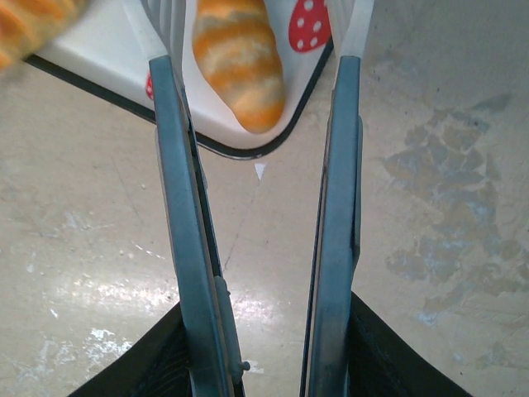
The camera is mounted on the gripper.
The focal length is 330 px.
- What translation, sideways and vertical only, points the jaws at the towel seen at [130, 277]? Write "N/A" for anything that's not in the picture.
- N/A
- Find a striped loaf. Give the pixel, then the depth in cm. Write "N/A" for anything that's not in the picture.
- [235, 62], 22.2 cm
